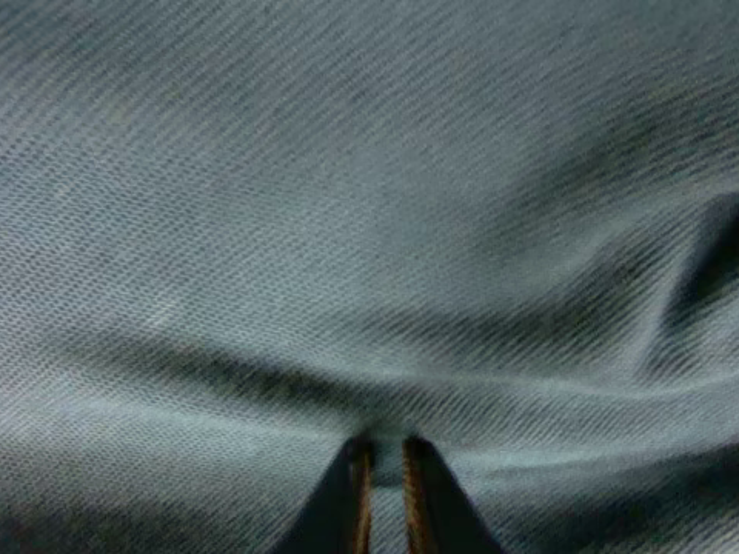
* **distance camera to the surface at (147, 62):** 62mm.
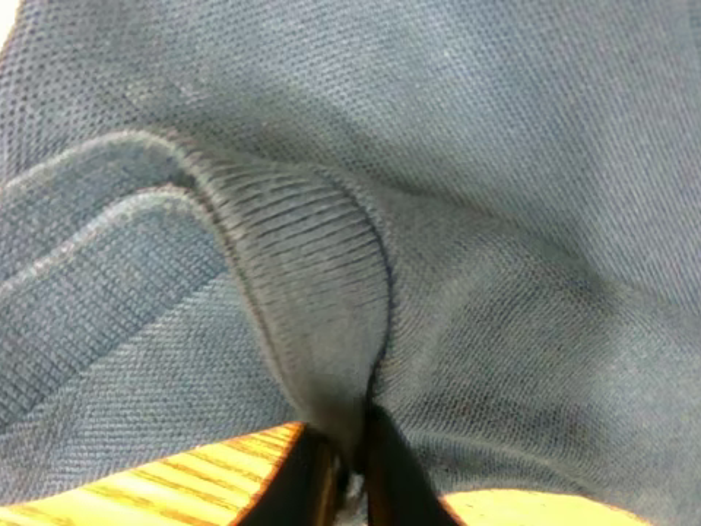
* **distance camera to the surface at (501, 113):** 86mm.
